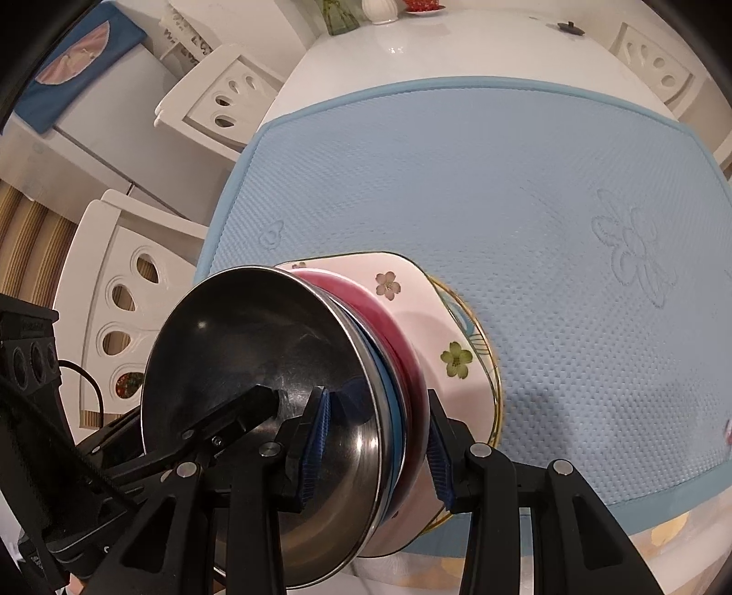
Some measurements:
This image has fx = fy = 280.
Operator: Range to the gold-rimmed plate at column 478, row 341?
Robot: I'd say 0.138 m.
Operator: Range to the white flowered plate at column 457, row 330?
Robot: I'd say 0.142 m.
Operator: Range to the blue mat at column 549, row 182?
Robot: I'd say 0.188 m.
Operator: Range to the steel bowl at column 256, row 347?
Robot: I'd say 0.135 m.
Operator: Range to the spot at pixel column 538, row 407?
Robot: I'd say 0.156 m.
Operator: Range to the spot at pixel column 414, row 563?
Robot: I'd say 0.150 m.
